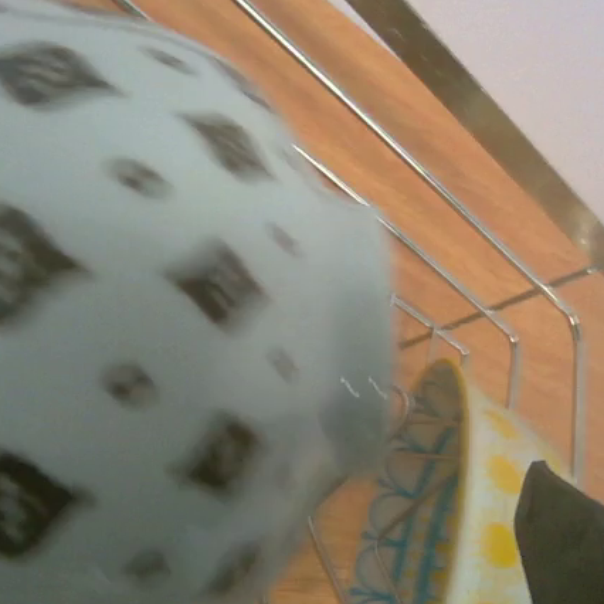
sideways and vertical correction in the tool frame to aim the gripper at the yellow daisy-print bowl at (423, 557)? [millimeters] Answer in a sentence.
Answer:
The gripper should go 57 millimetres right and 105 millimetres down.
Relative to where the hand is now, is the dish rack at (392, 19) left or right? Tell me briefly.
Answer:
Looks like right.
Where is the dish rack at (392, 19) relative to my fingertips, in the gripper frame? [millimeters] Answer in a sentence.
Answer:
In the end effector's own frame, reaching the dish rack at (392, 19) takes a move of 35 millimetres right, 79 millimetres up and 121 millimetres forward.
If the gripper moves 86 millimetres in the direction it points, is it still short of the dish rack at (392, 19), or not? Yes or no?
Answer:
yes
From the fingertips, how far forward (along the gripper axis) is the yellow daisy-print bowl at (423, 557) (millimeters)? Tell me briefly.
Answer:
Looks like 80 millimetres.
